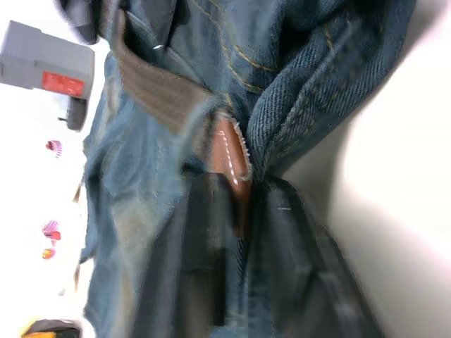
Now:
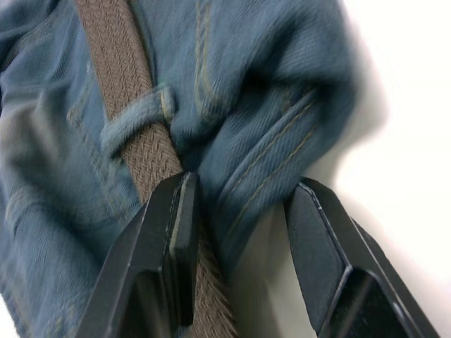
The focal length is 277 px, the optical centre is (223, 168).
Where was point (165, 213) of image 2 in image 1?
on the gripper
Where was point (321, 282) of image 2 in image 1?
on the gripper
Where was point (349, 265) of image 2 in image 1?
on the gripper
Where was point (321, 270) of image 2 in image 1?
on the gripper
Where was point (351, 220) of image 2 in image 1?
on the gripper
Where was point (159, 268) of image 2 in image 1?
on the gripper
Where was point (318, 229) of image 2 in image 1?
on the gripper
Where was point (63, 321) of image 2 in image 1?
out of view
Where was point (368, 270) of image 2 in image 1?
on the gripper
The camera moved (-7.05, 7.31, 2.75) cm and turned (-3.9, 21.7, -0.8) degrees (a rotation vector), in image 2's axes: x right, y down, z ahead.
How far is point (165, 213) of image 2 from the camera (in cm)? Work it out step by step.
Match in image 1: it moves with the camera, so can't triangulate
Estimated depth ≈ 6.7 cm
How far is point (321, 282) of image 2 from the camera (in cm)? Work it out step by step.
Match in image 1: it moves with the camera, so can't triangulate
Estimated depth ≈ 6.6 cm
